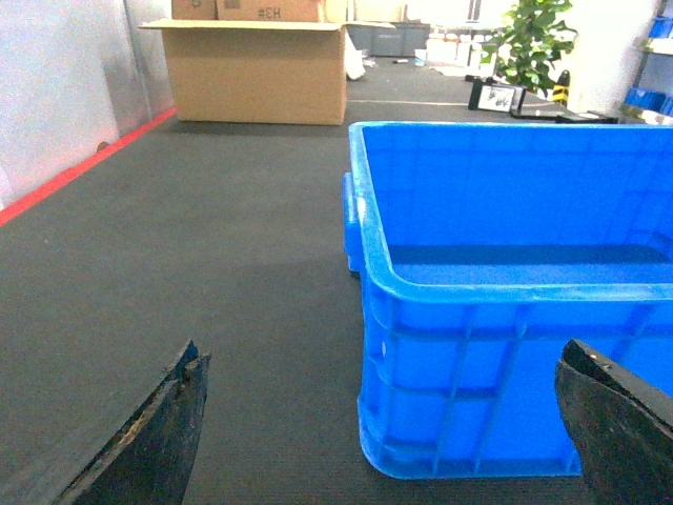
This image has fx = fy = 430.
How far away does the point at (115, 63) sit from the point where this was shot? 100.3cm
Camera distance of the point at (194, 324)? 44.0cm
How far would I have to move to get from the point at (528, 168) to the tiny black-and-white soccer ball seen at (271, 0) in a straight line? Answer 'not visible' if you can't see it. not visible
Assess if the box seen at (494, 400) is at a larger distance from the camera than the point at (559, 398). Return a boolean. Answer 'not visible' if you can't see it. true
